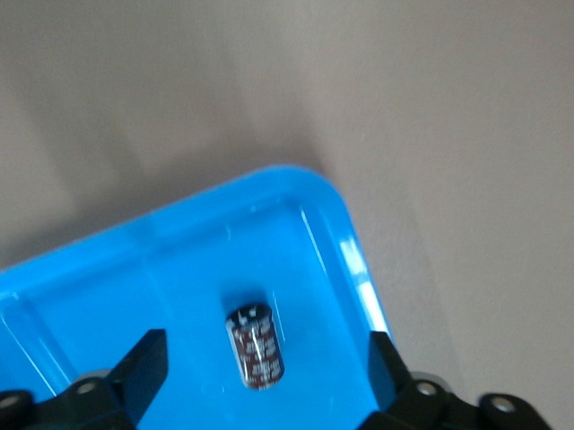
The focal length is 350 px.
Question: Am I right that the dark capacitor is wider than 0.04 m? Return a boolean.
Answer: False

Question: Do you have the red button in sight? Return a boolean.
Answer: False

